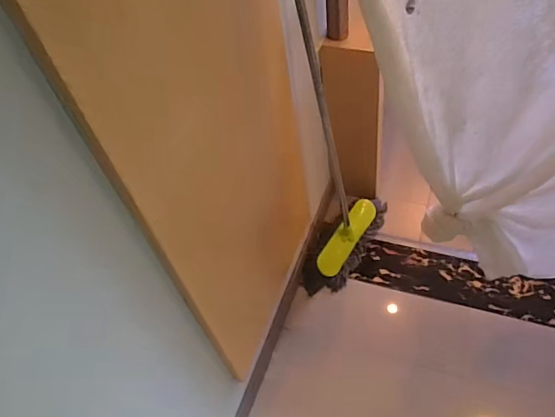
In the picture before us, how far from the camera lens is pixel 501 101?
994mm

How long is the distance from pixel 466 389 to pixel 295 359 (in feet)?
1.974

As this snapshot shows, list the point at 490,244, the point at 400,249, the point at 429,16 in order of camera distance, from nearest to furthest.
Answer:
the point at 429,16
the point at 490,244
the point at 400,249

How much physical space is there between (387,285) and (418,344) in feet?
0.753

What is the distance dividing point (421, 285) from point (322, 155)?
23.20 inches

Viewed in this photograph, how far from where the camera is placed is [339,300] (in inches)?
64.53

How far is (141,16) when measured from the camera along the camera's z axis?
2.415ft

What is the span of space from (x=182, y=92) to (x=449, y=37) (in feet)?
1.757

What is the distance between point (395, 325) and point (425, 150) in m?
0.754

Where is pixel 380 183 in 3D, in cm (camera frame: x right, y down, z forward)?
(41.6, -9.9, 182.5)

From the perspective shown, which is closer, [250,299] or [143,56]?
[143,56]

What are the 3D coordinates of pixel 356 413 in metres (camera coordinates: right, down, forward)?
(0.267, 0.682, 1.527)

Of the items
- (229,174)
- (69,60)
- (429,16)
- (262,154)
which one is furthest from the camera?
(262,154)

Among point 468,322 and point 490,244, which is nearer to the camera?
point 490,244

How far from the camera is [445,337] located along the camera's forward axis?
160.1 centimetres

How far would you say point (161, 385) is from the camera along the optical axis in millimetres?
1063

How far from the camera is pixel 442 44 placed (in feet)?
2.976

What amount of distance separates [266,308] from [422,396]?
0.650 metres

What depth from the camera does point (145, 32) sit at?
751 mm

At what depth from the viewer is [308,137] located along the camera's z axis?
156.3 centimetres

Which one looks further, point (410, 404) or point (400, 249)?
point (400, 249)

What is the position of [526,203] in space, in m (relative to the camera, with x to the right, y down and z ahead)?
(0.666, -0.014, 1.173)

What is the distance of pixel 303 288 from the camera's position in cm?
163.5
